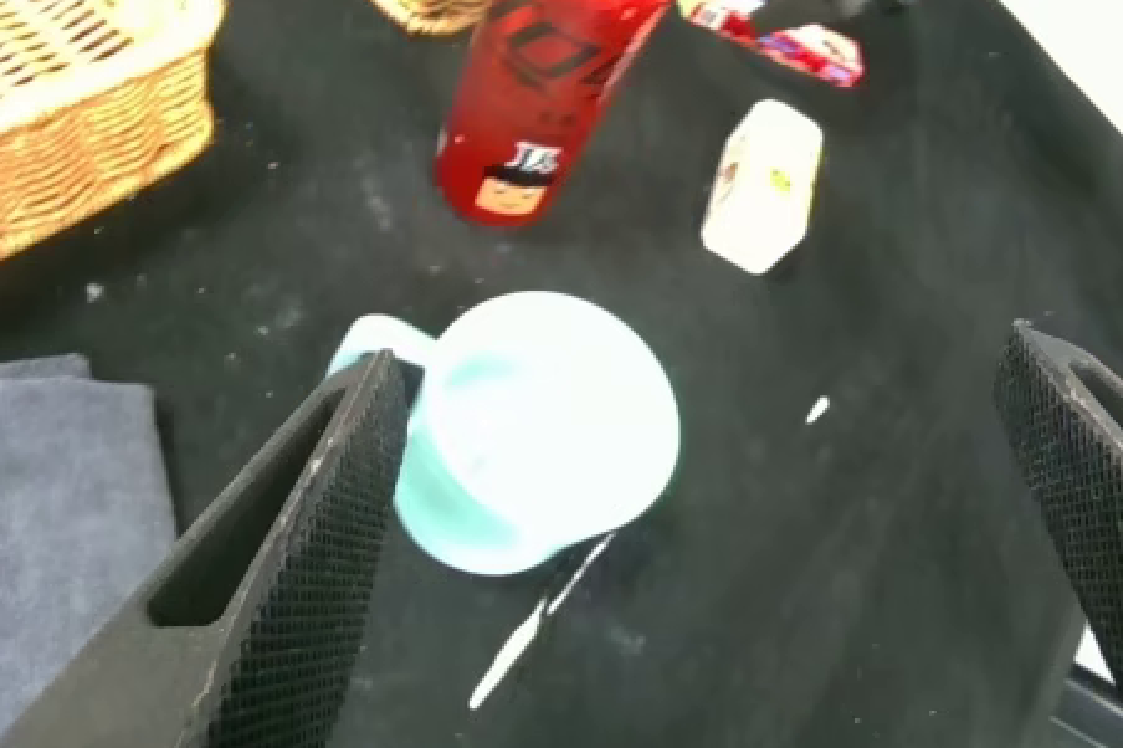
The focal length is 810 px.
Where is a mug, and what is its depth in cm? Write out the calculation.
Pixel: (532, 433)
Edge pixels: (471, 309), (577, 542)
Span in pixels = sqrt((577 - 471)^2 + (542 - 309)^2) = 256 px
Real span: about 7.7 cm
Depth = focal length * real span / span in pixels = 810 * 7.7 / 256 = 24.4 cm
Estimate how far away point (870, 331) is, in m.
0.46
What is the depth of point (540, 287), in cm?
37.2
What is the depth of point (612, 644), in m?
0.32
